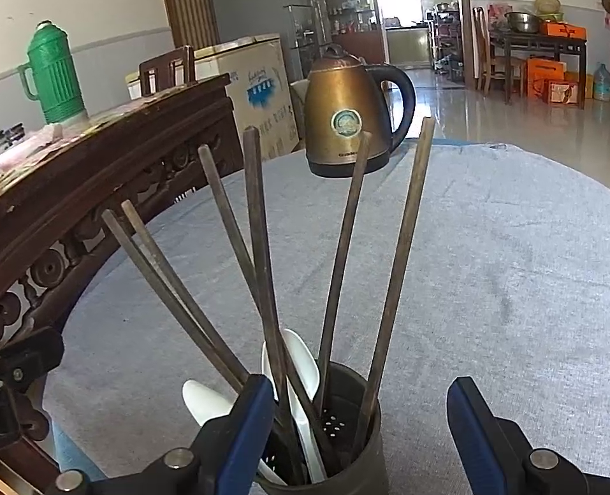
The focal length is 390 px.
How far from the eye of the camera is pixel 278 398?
20.3 cm

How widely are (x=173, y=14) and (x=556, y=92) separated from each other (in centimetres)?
367.6

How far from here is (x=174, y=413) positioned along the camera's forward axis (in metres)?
0.33

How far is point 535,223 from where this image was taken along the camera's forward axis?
0.47 m

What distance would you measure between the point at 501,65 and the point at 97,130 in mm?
4383

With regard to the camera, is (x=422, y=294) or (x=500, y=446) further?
(x=422, y=294)

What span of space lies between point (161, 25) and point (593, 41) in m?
4.60

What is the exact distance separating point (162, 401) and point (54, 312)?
1.078 ft

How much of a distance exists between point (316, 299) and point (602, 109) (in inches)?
173.37

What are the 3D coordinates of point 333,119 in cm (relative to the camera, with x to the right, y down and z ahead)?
(4.6, -22.8, 67.1)

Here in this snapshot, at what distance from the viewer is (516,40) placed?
318.9cm

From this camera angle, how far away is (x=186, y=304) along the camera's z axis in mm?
209

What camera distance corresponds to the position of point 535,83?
3453 mm

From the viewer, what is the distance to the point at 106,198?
2.142 ft

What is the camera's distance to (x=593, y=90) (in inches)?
135.42

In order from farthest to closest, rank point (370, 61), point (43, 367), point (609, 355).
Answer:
point (370, 61) → point (609, 355) → point (43, 367)

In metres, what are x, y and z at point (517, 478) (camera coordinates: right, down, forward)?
(0.044, 0.049, 0.063)

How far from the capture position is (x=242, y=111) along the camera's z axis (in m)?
2.04

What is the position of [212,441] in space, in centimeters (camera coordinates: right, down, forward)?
(-2.4, 4.6, 8.5)

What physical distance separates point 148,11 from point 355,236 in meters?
2.46

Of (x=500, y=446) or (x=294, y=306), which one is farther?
(x=294, y=306)

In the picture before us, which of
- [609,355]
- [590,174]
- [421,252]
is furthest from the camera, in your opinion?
[590,174]
